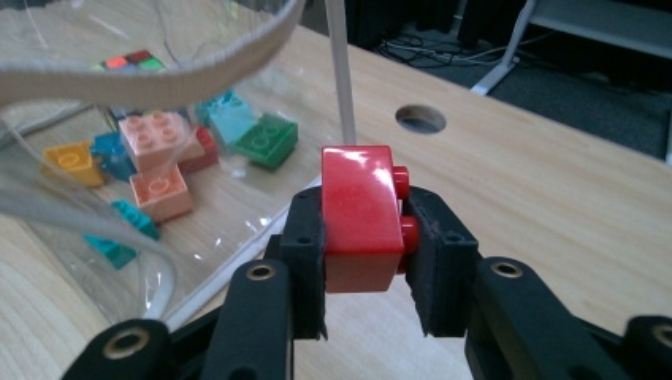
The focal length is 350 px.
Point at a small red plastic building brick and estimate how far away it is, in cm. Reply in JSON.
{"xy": [371, 235], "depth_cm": 8.5}
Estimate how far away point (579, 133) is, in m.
0.34
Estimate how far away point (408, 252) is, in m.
0.09
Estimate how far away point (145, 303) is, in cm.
20.0
